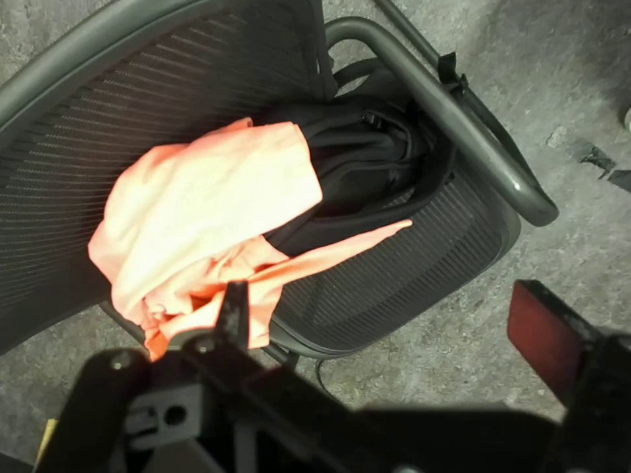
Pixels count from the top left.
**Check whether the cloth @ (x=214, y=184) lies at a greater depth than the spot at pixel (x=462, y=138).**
no

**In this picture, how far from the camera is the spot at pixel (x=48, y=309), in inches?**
about 21.9 inches

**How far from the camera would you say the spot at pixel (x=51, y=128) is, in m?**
about 0.307 metres

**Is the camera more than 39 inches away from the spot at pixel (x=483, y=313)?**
yes

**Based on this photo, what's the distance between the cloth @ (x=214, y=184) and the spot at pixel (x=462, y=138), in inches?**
about 11.9 inches

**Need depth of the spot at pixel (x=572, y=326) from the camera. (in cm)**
about 13.1 centimetres

